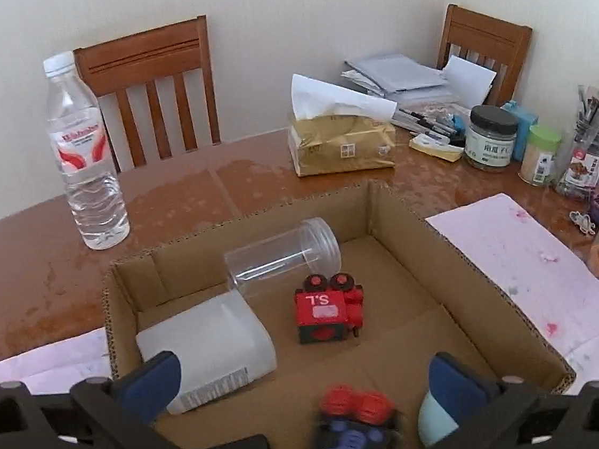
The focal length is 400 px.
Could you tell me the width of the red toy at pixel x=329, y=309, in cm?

5.0 cm

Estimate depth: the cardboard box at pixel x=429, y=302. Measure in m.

0.322 m

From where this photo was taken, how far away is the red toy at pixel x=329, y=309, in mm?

286 mm

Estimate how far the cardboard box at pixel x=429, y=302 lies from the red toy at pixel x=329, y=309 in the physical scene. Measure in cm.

9.5 cm

